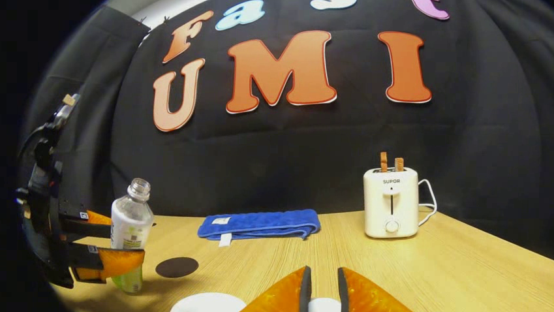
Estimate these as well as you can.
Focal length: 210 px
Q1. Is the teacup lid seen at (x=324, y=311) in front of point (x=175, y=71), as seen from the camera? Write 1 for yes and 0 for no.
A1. 1

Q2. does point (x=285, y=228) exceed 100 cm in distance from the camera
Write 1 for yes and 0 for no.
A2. 0

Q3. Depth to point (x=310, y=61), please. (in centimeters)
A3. 66.4 cm

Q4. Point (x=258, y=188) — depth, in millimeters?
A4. 722 mm

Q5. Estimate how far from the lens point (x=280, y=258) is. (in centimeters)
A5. 38.6 cm

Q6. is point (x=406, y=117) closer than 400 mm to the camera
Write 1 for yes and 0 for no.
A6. 0

